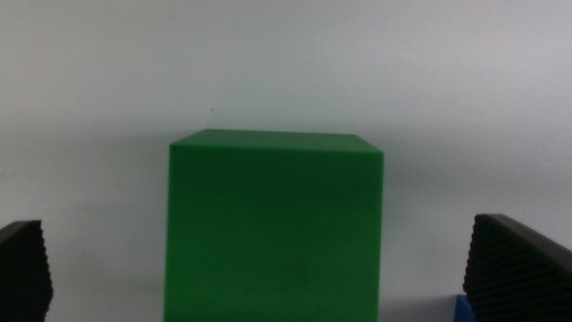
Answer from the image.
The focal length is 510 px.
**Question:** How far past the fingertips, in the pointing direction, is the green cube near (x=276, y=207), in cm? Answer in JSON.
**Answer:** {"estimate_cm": 0.8}

